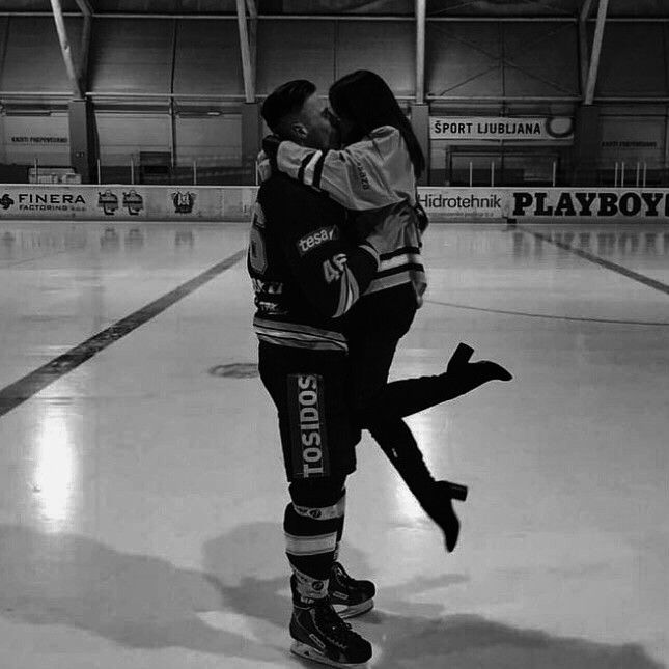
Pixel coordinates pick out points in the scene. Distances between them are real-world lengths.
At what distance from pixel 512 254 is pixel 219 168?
16.0 m

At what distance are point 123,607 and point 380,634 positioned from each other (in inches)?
30.9

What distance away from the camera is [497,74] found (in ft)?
105

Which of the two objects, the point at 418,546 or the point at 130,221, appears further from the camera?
the point at 130,221

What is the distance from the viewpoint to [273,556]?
349cm

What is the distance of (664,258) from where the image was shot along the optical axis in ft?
50.9

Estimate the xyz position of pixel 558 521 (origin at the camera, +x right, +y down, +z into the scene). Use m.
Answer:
(0.86, 0.72, 3.86)

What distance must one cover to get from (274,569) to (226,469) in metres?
1.19

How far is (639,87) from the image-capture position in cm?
3175

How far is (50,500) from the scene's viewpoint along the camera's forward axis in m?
4.07

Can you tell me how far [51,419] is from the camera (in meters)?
5.40

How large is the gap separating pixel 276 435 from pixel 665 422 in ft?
6.90

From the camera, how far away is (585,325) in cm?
898

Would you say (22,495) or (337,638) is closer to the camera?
(337,638)

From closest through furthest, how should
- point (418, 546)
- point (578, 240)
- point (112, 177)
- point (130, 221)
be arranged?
1. point (418, 546)
2. point (578, 240)
3. point (130, 221)
4. point (112, 177)

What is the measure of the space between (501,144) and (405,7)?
542 cm

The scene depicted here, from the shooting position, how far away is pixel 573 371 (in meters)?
6.82

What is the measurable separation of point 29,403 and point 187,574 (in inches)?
110

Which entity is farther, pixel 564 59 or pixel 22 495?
pixel 564 59

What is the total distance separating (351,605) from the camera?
3.03 metres

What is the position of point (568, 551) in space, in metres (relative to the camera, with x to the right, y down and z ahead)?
(0.82, 0.76, 3.53)

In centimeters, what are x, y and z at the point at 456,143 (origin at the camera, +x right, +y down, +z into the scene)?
(390, -609, 3203)

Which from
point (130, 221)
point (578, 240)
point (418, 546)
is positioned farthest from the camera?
point (130, 221)
